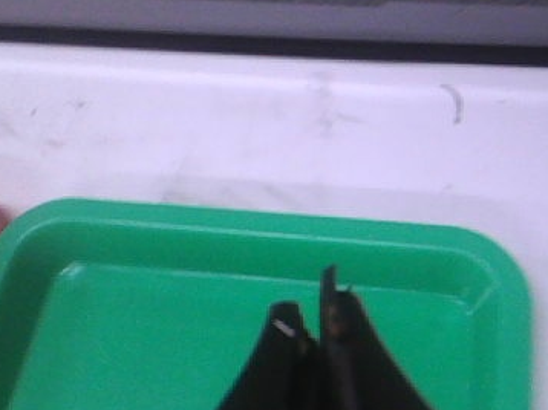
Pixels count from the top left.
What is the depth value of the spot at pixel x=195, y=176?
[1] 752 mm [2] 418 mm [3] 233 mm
2
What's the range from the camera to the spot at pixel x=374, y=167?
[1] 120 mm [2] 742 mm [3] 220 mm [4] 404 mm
4
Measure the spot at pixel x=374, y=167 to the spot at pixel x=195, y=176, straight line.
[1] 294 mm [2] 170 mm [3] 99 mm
3
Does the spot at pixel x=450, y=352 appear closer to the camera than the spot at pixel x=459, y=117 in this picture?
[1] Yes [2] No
1
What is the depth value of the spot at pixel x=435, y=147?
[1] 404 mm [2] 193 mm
1
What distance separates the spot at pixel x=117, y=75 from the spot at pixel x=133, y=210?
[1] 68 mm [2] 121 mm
2
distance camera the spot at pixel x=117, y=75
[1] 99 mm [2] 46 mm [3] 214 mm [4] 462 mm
4
